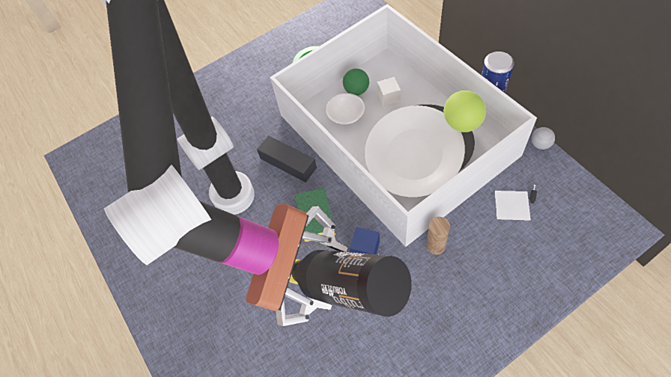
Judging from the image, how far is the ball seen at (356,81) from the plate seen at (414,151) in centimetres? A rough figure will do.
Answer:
Around 20 cm.
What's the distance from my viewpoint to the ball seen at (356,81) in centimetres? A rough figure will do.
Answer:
Around 108 cm.
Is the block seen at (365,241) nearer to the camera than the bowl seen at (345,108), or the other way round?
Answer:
The block.
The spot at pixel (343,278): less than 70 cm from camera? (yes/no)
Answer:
Yes.
